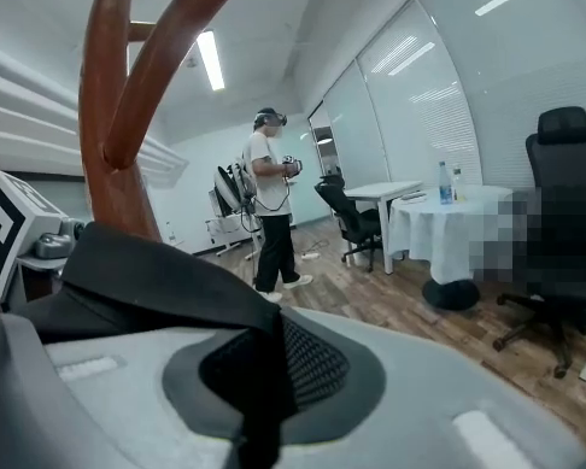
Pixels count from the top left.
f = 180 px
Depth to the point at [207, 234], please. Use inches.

143.7

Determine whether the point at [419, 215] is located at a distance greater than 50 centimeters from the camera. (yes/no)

yes

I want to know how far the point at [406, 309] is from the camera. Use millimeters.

1193

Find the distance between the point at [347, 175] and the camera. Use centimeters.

297.3

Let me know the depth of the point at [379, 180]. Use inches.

89.4

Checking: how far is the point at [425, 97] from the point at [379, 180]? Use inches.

46.4

